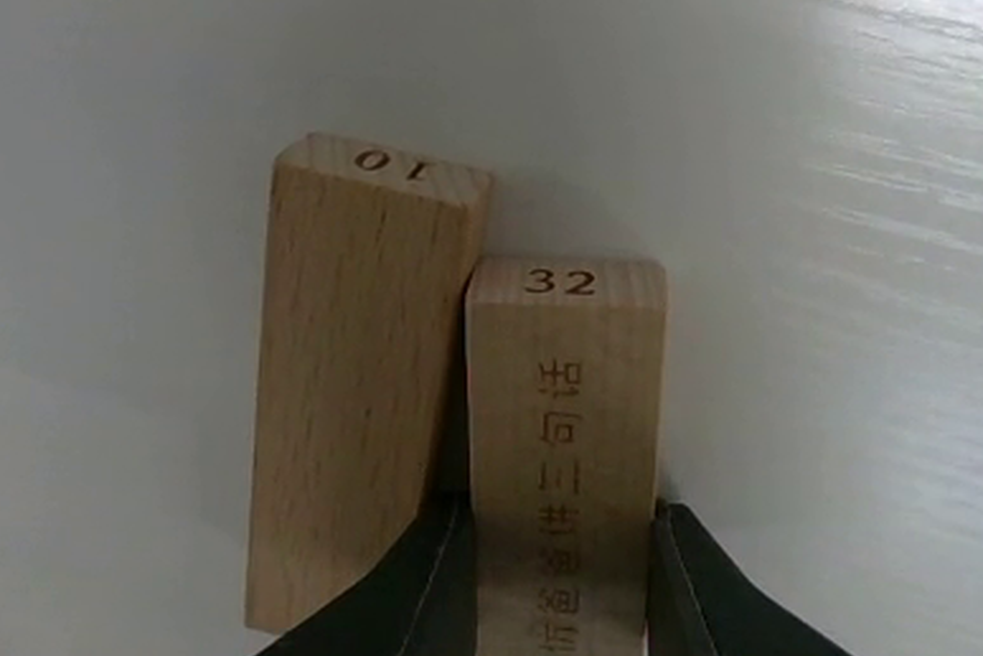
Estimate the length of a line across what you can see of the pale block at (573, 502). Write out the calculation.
True size: about 2.3 cm
Edges: (473, 502), (654, 502)
Size in the image = 654 - 473 = 181 px
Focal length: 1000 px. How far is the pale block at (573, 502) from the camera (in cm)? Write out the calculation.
Distance from the camera = focal length * true size / size in the image = 1000 * 2.3 / 181 = 12.7 cm
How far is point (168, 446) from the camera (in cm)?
15.1
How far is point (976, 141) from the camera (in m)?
0.117
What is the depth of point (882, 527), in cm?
14.4
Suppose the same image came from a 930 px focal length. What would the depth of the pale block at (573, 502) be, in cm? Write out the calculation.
Distance from the camera = focal length * true size / size in the image = 930 * 2.3 / 181 = 11.8 cm
